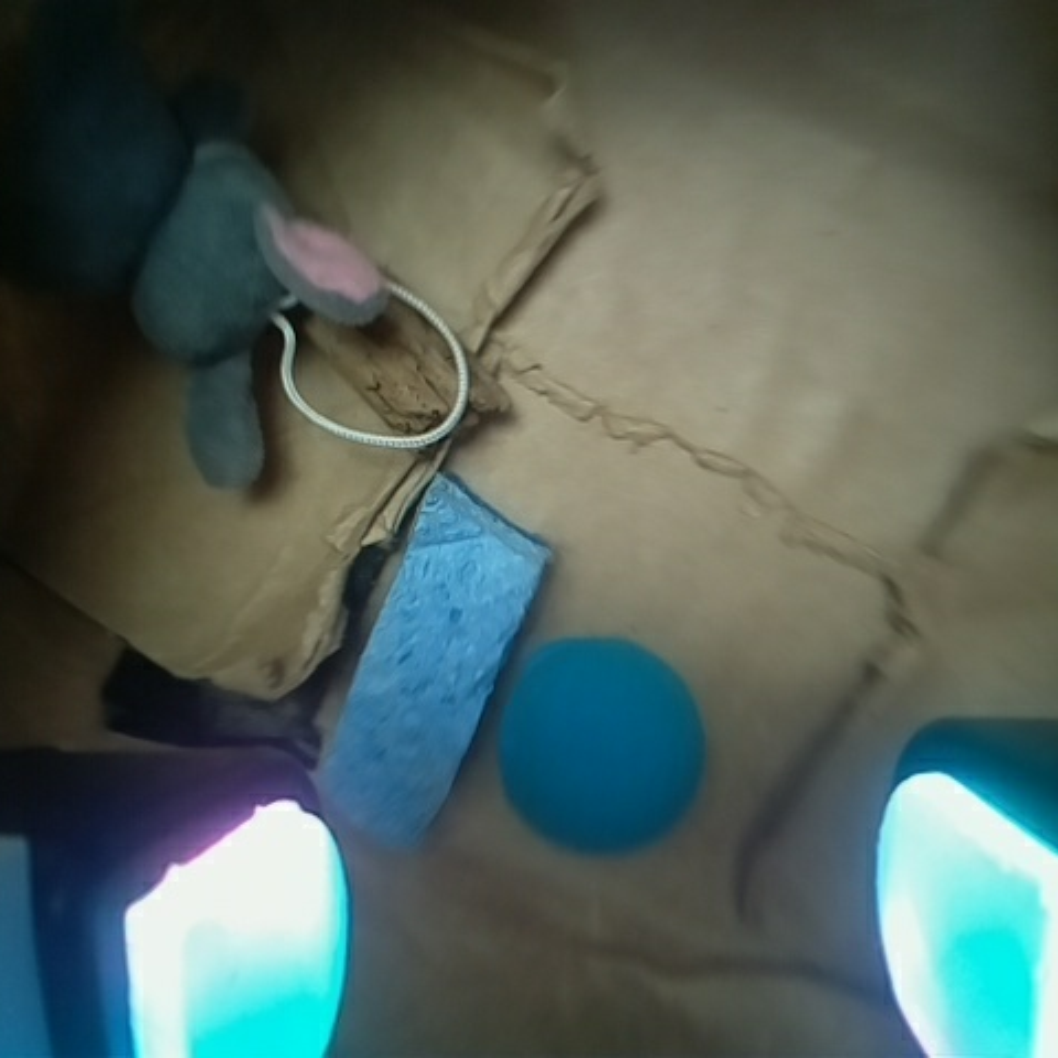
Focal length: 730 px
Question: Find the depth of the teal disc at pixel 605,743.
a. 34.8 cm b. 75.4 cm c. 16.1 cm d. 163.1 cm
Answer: c

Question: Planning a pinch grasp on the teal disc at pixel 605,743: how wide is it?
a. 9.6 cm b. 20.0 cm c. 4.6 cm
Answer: c

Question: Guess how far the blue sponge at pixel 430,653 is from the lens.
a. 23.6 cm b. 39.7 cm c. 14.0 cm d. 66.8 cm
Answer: c

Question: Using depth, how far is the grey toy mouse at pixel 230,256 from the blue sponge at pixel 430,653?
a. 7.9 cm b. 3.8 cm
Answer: a

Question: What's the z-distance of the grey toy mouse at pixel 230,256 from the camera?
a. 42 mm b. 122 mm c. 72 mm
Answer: b

